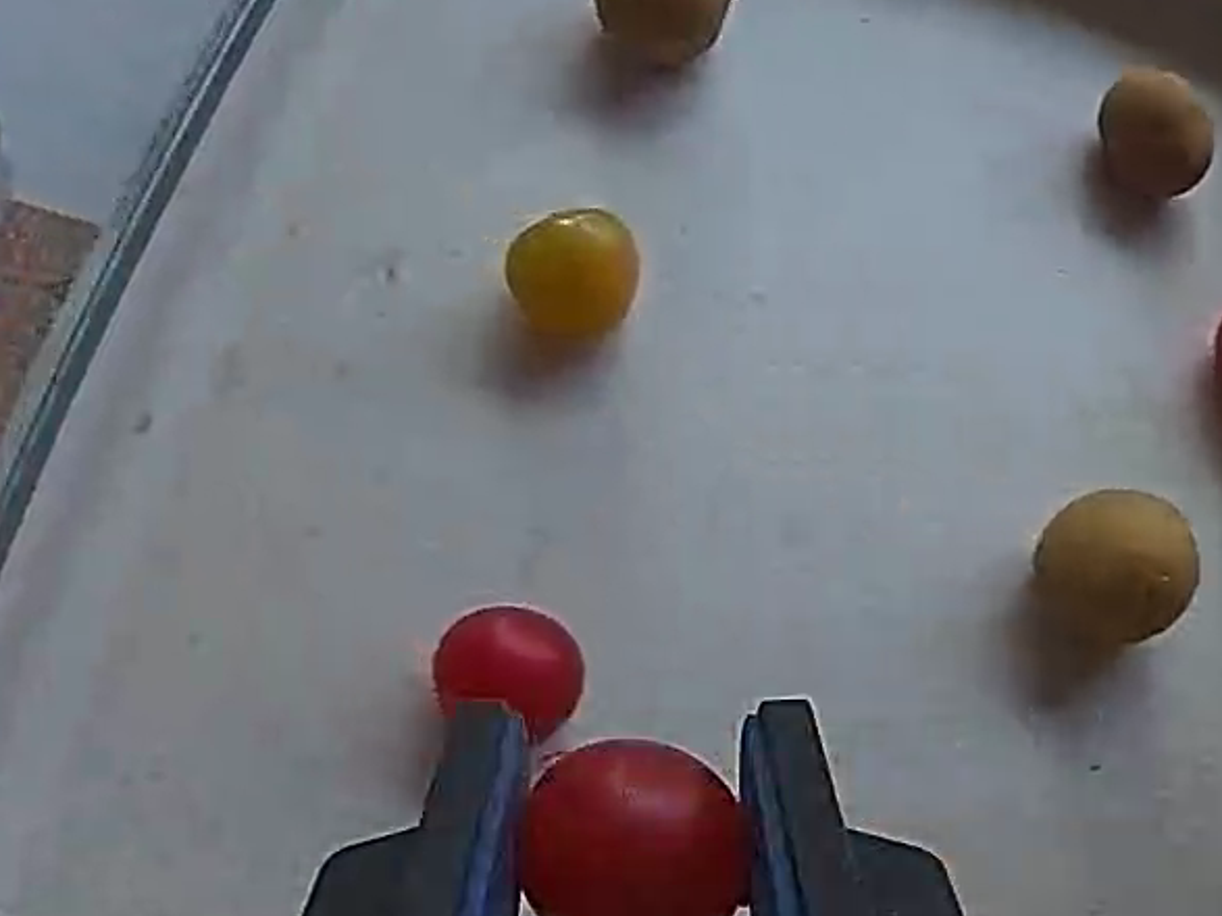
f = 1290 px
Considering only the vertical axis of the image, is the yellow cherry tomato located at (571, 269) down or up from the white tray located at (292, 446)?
Up
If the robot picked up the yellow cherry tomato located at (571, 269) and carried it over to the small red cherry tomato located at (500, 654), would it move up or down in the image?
Down
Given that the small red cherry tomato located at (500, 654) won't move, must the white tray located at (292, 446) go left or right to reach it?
Right
